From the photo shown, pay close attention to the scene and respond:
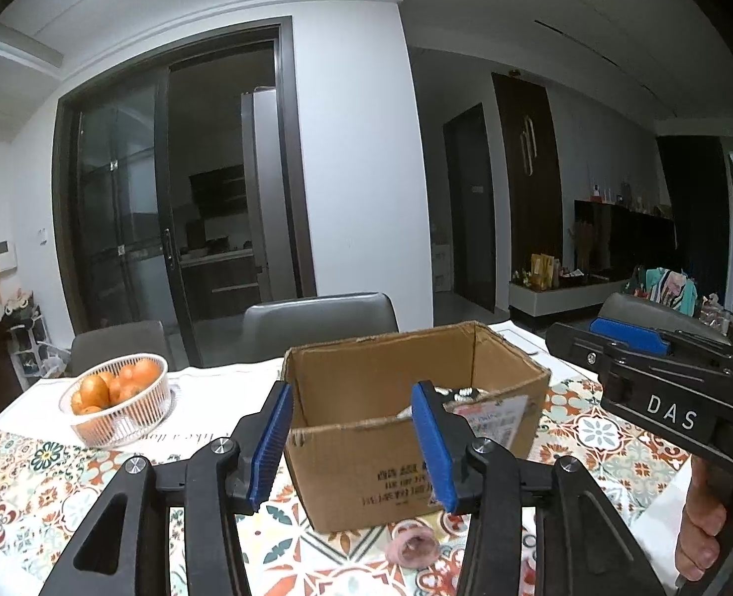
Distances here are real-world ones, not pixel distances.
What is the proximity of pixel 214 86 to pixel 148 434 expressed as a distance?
2082 mm

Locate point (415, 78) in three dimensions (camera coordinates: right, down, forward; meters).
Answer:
(0.490, -2.078, 2.338)

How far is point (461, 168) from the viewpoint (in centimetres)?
312.4

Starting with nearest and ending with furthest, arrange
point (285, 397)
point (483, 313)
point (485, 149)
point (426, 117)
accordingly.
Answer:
point (285, 397)
point (485, 149)
point (483, 313)
point (426, 117)

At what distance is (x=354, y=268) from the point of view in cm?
147.0

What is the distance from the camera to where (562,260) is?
2562 millimetres

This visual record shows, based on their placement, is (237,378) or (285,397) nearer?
(285,397)

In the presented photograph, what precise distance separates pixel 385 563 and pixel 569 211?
10.478 ft

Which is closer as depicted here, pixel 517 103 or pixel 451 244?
pixel 517 103

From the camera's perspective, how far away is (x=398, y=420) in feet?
0.675

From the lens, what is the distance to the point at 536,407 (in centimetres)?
23.5

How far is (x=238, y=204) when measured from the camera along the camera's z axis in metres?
2.978

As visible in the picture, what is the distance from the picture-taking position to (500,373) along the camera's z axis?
0.312m

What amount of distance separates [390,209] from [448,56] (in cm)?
167.3

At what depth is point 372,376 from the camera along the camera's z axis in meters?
0.355

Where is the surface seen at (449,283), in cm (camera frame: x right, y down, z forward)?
(102.4, -18.7, 368.1)

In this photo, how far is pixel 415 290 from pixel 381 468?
1372 mm

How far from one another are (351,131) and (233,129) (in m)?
1.666

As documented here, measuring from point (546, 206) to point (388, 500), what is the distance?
9.508 ft

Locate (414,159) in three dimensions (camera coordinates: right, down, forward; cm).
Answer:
(24.0, -68.6, 139.4)

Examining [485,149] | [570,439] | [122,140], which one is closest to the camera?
[570,439]

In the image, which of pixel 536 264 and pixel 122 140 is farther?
pixel 536 264

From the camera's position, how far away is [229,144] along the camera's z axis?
2440mm
